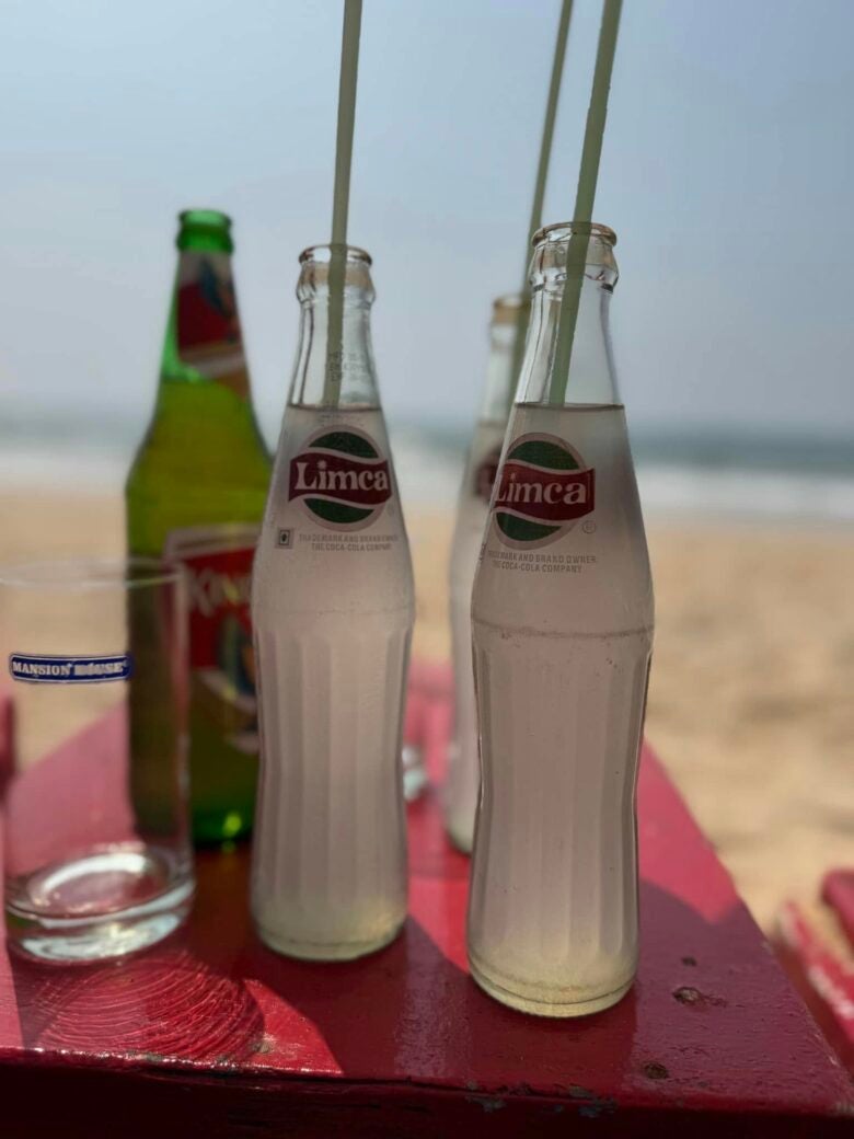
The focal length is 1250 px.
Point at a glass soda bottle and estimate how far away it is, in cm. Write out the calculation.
Location: (560, 668)
Edges: (553, 1010), (570, 230)
Apparent span = √((570 - 553)² + (1010 - 230)²) = 780 px
Physical span ≈ 26.5 cm
Distance = focal length × physical span / apparent span = 1250 × 26.5 / 780 = 42.5 cm
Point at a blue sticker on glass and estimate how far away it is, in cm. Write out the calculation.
Location: (69, 668)
Edges: (9, 668), (133, 668)
Apparent span = 133 - 9 = 124 px
Physical span ≈ 4.6 cm
Distance = focal length × physical span / apparent span = 1250 × 4.6 / 124 = 46.4 cm
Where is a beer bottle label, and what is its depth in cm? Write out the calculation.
Location: (221, 629)
Edges: (209, 526), (234, 749)
Apparent span = √((234 - 209)² + (749 - 526)²) = 224 px
Physical span ≈ 9.7 cm
Distance = focal length × physical span / apparent span = 1250 × 9.7 / 224 = 54.1 cm
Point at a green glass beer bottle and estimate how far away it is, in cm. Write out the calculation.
Location: (207, 519)
Edges: (198, 209), (217, 838)
Apparent span = √((217 - 198)² + (838 - 209)²) = 629 px
Physical span ≈ 28.1 cm
Distance = focal length × physical span / apparent span = 1250 × 28.1 / 629 = 55.8 cm
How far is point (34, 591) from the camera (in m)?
0.475
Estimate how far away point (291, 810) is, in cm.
46.9
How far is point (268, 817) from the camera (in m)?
0.476
